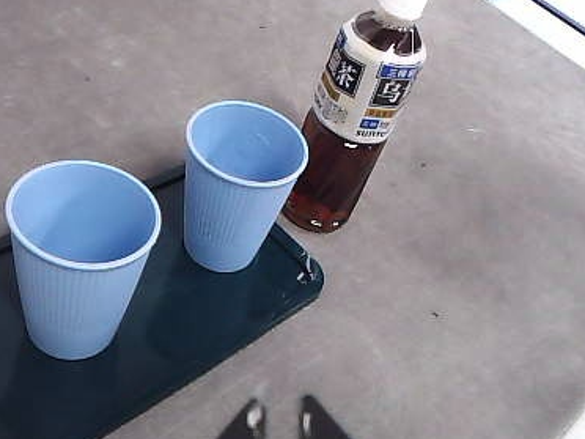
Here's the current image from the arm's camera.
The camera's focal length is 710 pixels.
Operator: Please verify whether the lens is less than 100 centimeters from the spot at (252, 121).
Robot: yes
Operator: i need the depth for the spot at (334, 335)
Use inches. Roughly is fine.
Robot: 21 inches
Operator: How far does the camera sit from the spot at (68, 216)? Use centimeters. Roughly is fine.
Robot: 44 centimeters
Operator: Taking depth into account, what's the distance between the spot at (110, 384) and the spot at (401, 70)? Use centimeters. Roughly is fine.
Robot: 29 centimeters
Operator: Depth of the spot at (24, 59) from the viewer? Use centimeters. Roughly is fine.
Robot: 66 centimeters
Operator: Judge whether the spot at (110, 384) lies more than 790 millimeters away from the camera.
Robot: no
